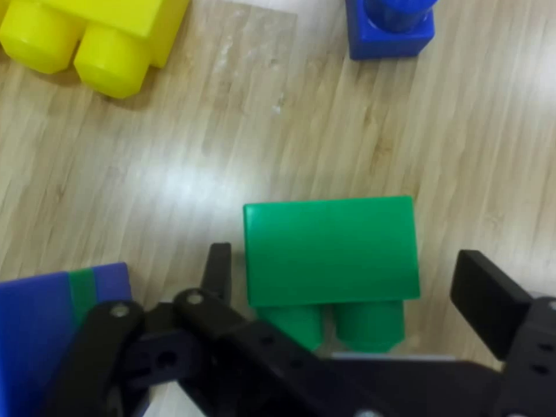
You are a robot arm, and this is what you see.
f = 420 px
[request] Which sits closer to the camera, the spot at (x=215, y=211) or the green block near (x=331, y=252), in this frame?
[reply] green block near (x=331, y=252)
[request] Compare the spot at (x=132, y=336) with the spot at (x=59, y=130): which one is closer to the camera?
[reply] spot at (x=132, y=336)
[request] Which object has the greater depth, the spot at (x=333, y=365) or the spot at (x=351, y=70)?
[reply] spot at (x=351, y=70)
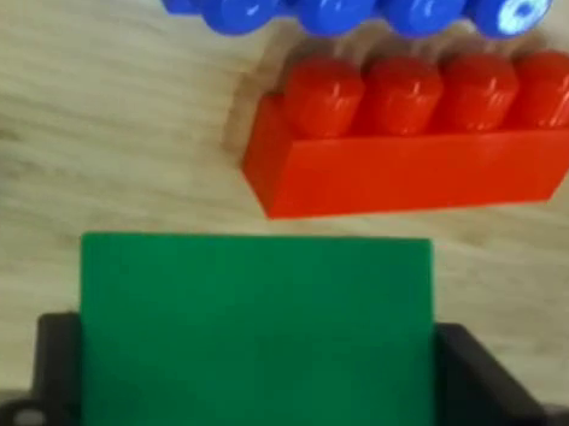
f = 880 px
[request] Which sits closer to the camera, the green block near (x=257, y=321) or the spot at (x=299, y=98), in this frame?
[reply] green block near (x=257, y=321)
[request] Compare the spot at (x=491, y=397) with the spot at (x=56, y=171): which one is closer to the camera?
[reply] spot at (x=491, y=397)
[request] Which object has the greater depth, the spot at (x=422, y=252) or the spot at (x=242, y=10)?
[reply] spot at (x=242, y=10)
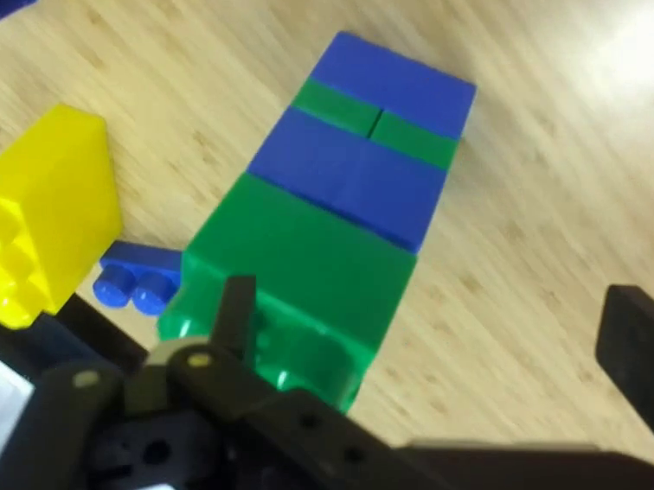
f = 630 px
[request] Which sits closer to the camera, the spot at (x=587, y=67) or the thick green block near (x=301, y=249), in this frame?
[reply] thick green block near (x=301, y=249)
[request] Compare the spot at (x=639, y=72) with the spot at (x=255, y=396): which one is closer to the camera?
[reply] spot at (x=255, y=396)
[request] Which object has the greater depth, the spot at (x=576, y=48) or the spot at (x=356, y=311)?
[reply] spot at (x=576, y=48)
